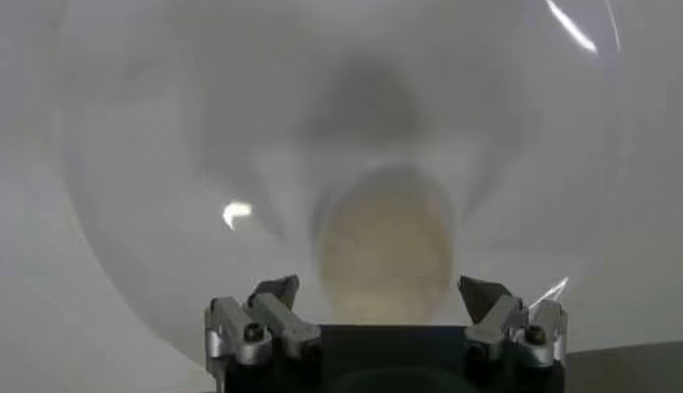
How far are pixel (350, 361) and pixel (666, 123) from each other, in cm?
28.3 centimeters
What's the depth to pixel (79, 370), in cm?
27.1 centimeters
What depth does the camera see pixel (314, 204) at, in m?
0.268 meters
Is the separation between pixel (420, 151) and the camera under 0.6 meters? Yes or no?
yes
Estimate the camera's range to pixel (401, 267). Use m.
0.276 meters
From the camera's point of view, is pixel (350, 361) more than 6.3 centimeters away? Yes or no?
yes
